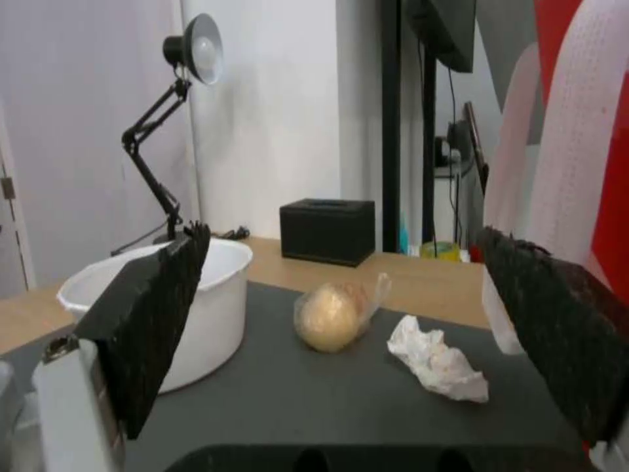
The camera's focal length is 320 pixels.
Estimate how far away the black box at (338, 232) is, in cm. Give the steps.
Physical size ≈ 22.4 cm
Edges: (280, 230), (374, 234)
Size in the image = √((374 - 280)² + (234 - 230)²) = 94 px
Distance = focal length × physical size / size in the image = 320 × 22.4 / 94 = 76.3 cm
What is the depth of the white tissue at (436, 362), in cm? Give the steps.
Physical size ≈ 11.8 cm
Edges: (398, 323), (473, 400)
Size in the image = √((473 - 398)² + (400 - 323)²) = 107 px
Distance = focal length × physical size / size in the image = 320 × 11.8 / 107 = 35.3 cm
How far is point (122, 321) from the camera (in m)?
0.07
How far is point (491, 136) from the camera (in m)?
2.50
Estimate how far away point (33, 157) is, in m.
0.98
